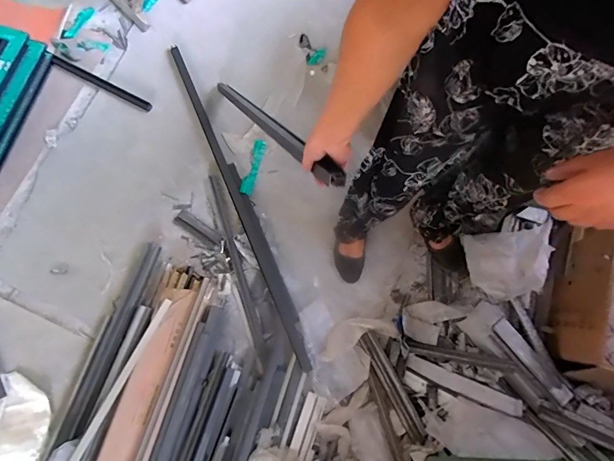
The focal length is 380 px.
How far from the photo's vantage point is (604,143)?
52.3 centimetres

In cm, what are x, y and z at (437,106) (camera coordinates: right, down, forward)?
(19.2, -18.3, 57.4)

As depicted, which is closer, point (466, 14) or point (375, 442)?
point (466, 14)

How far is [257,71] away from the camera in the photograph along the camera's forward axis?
1443 mm

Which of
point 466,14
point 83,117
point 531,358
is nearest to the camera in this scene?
point 466,14

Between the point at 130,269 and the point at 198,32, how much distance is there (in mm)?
940

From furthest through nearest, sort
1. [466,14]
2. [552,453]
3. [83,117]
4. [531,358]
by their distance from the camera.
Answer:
[83,117], [531,358], [552,453], [466,14]

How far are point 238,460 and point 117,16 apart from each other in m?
1.671

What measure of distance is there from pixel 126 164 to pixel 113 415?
82.1cm

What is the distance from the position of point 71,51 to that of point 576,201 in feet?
5.465

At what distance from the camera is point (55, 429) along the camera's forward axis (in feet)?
3.478

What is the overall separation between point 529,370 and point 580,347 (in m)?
0.142

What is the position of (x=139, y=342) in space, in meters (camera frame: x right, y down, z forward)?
(-0.496, 0.330, 1.093)

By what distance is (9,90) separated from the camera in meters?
1.185

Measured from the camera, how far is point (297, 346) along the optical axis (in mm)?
1154

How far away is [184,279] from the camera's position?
3.799 ft

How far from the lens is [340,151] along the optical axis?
635 mm

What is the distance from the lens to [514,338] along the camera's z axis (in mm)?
1142

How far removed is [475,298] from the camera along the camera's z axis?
120.2cm

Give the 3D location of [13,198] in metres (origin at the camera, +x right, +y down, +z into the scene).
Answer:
(-1.021, -0.111, 1.261)

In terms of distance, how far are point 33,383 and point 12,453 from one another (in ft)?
0.607

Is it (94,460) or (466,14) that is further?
(94,460)

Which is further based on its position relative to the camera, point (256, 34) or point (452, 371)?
point (256, 34)
